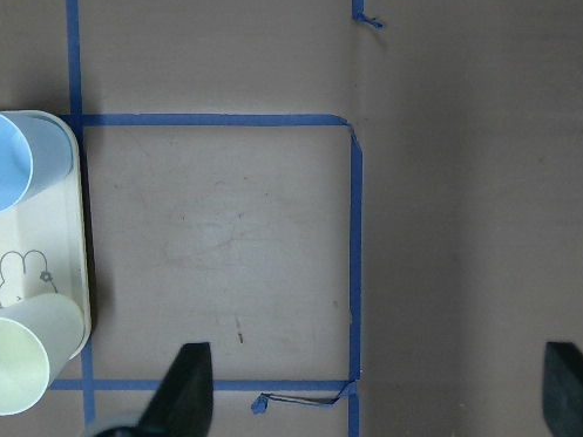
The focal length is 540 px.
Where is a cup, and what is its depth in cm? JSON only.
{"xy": [18, 346], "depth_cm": 47.0}
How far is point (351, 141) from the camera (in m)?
0.47
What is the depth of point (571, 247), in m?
0.48
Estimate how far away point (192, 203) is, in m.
0.47
